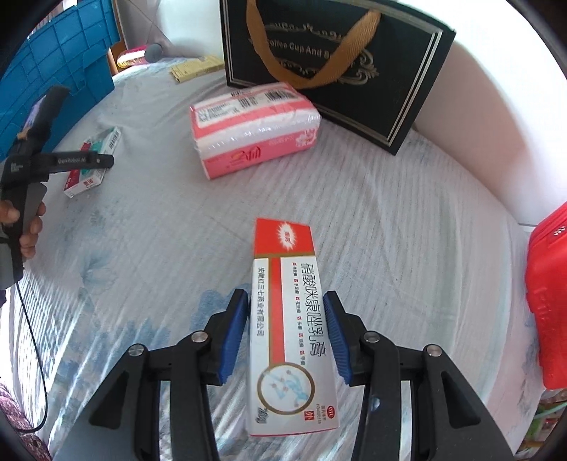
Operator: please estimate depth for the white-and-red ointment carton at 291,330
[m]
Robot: ~0.100 meters
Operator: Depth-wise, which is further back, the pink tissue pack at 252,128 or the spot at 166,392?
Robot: The pink tissue pack at 252,128
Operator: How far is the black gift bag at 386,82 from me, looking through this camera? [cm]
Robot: ~16.0 centimeters
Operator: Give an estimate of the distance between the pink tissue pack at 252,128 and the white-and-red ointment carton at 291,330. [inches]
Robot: ~6.3 inches
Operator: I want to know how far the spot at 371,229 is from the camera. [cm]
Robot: ~18.8 centimeters
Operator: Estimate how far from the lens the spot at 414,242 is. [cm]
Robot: ~18.5 centimeters
